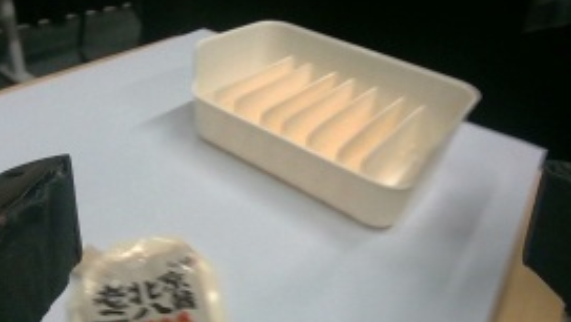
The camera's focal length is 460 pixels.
Q: Would you say pixel <418, 93> lies more than 20 cm from where the camera is?
A: Yep.
Q: At what distance from the camera does pixel <85, 57> appear?
A: 204.3 cm.
Q: distance camera pixel <68, 293>
A: 28.4 cm.
Q: Does pixel <234, 226> lie beyond 20 cm of the camera?
A: Yep.
Q: What is the distance between the camera and pixel <260, 213>?
A: 37.5 cm.
Q: How far does the camera sit from pixel <437, 89>?
A: 42.5 cm.
Q: Range to pixel <51, 32>?
A: 226.1 cm.
Q: Between pixel <418, 93> and pixel <68, 293>, what's the distance?
A: 33.6 cm.
